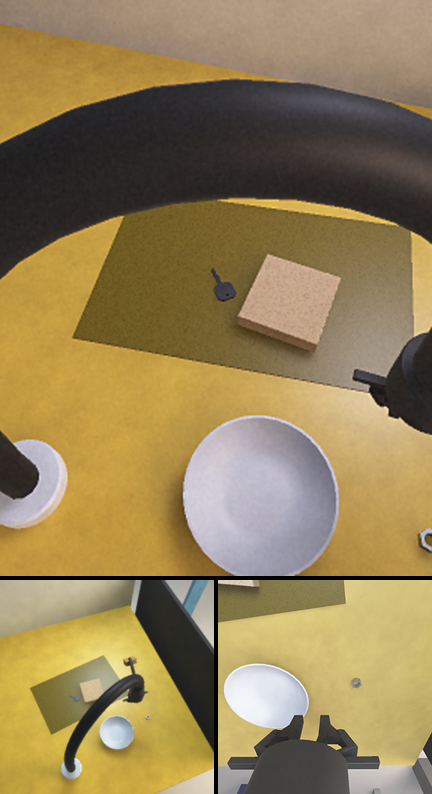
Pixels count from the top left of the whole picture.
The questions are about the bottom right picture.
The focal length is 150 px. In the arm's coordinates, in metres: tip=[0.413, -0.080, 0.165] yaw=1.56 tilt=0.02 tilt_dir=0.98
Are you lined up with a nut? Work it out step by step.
Nut: pixel (356, 685)
Where the gripper would land: (320, 657)
Error right in the picture ≈ 0.075 m
Error up in the picture ≈ -0.063 m
Picture right, in the arm's axes = (cos(yaw), sin(yaw)) = (cos(1.56), sin(1.56)) = (0.011, 1.000)
Picture up, in the arm's axes = (-sin(yaw), cos(yaw)) = (-1.000, 0.011)
Move = error right × picture right + error up × picture up = 0.075 × (0.011, 1.000) + (-0.063) × (-1.000, 0.011) = (0.064, 0.074) m
New position = tip + move = (0.413, -0.080) + (0.064, 0.074) = (0.477, -0.006) m
Length of the move = √(0.064² + 0.074²) = 0.098 m
Lined up (within 0.02 m)? 0.098 ≥ 0.02, so no
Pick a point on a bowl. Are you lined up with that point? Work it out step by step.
Bowl: pixel (265, 695)
Where the gripper would land: (320, 657)
Error right in the picture ≈ -0.124 m
Error up in the picture ≈ -0.088 m
Picture right, in the arm's axes = (cos(yaw), sin(yaw)) = (cos(1.56), sin(1.56)) = (0.011, 1.000)
Picture up, in the arm's axes = (-sin(yaw), cos(yaw)) = (-1.000, 0.011)
Move = error right × picture right + error up × picture up = -0.124 × (0.011, 1.000) + (-0.088) × (-1.000, 0.011) = (0.087, -0.125) m
New position = tip + move = (0.413, -0.080) + (0.087, -0.125) = (0.500, -0.205) m
Length of the move = √(0.087² + (-0.125)²) = 0.152 m
Lined up (within 0.02 m)? 0.152 ≥ 0.02, so no
